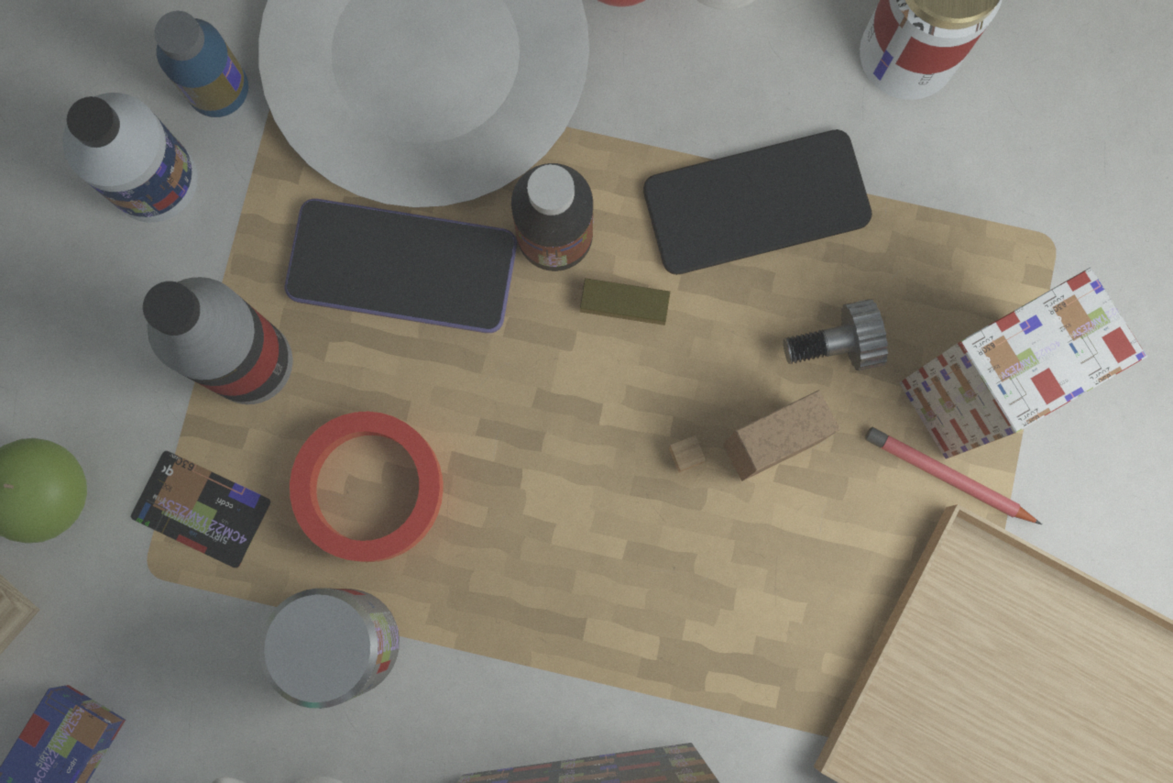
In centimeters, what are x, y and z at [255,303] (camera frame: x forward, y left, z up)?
(101.1, 24.0, 6.4)

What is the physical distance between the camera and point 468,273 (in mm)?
1006

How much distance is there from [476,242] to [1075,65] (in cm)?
46.4

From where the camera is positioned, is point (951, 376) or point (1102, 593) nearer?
point (951, 376)

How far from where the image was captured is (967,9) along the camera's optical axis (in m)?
0.896

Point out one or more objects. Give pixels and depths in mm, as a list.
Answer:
- phone (400, 265): 1007 mm
- bottle (553, 216): 915 mm

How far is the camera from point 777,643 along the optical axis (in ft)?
3.203

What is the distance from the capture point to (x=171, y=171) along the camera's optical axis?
0.968 metres

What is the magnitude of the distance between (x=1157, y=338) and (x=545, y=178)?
46.2 cm

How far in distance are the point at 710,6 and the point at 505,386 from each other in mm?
324

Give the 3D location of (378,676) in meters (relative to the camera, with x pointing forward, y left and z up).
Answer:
(0.910, 0.136, -0.185)

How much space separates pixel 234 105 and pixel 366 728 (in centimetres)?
45.9

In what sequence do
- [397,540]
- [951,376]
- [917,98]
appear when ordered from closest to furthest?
[951,376], [397,540], [917,98]

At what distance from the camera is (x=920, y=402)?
97.8 cm

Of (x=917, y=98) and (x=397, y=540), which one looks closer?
(x=397, y=540)

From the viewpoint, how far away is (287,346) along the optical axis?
99.3 cm

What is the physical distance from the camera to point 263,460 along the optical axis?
3.264 ft

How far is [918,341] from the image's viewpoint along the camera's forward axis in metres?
1.007
